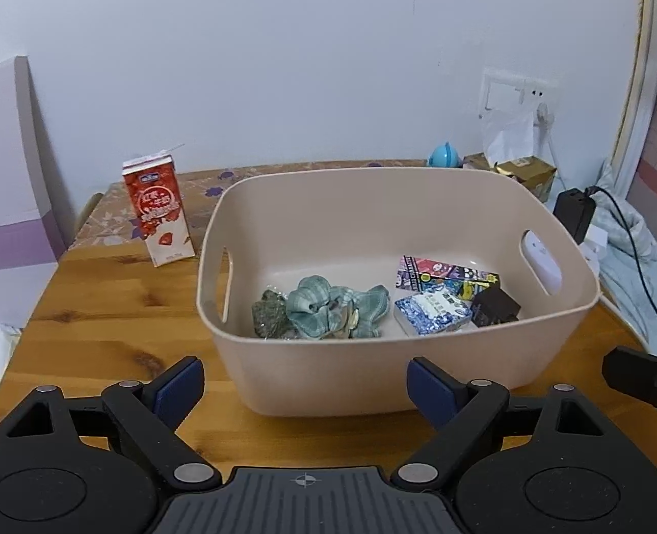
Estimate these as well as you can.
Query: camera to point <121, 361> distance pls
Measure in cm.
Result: 32.1 centimetres.
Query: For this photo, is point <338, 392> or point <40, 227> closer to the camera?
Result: Point <338, 392>.
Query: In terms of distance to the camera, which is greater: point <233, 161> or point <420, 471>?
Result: Point <233, 161>.
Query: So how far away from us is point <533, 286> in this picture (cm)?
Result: 32.9 centimetres.
